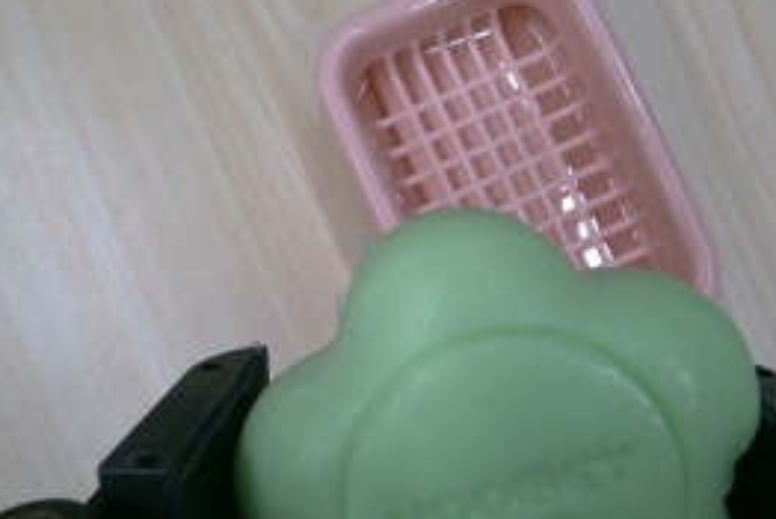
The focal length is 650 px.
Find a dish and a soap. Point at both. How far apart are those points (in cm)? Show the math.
Dish: at (496, 120), depth ≈ 19.6 cm
Soap: at (499, 475), depth ≈ 6.5 cm
Offset in the image plane ≈ 8.2 cm
Depth offset = 19.6 − 6.5 = 13.1 cm
Distance = √(offset in the image plane² + depth offset²) = √(8.2² + 13.1²) = 15.5 cm
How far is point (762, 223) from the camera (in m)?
0.217
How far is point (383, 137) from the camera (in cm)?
19.8
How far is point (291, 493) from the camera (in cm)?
7.0
